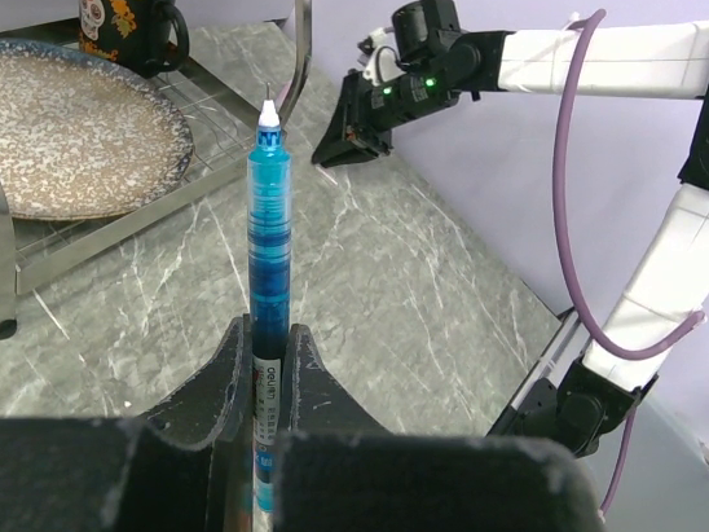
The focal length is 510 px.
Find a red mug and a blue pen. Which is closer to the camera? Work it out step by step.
Red mug: at (128, 14), depth ≈ 54.4 cm
Blue pen: at (269, 161), depth ≈ 10.4 cm
Compare the depths: 10.4 < 54.4
Closer to the camera: blue pen
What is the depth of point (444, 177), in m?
0.85
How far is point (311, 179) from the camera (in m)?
0.70
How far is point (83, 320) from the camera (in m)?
0.45
